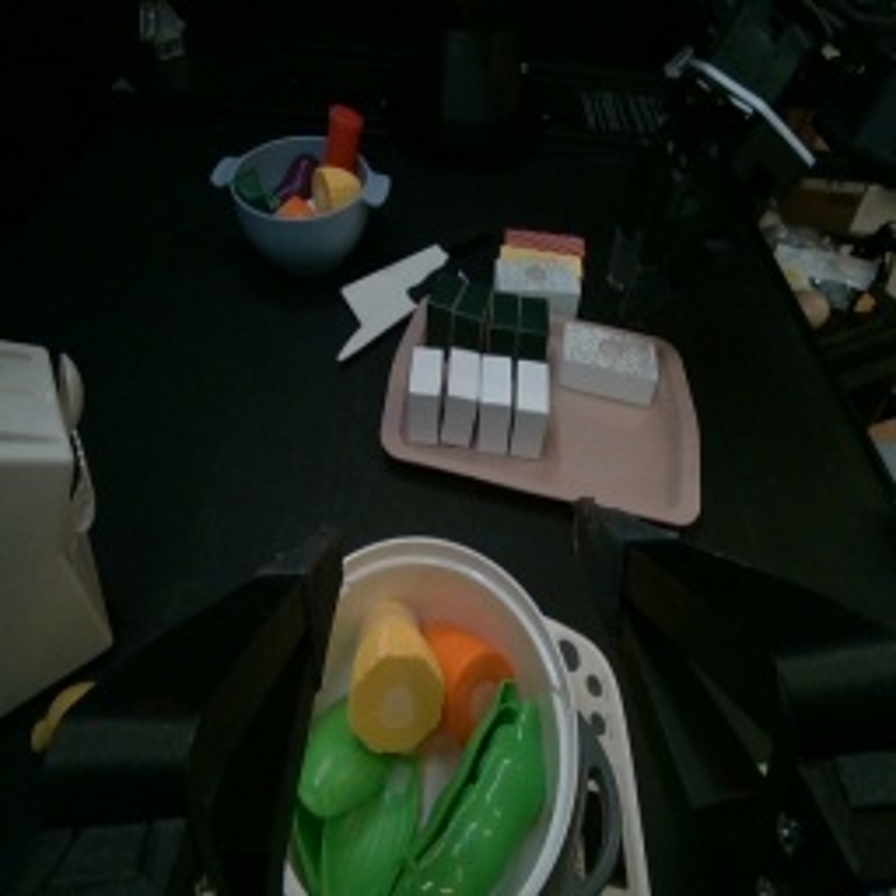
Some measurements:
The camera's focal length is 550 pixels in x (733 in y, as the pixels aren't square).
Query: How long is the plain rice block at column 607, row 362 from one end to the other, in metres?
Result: That's around 0.077 metres.
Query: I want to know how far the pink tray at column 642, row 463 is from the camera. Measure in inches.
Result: Estimated at 16.7 inches.
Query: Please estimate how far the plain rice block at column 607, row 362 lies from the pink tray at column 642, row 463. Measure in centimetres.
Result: roughly 6.9 centimetres
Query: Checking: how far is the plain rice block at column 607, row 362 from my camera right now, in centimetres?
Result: Close to 44.7 centimetres.
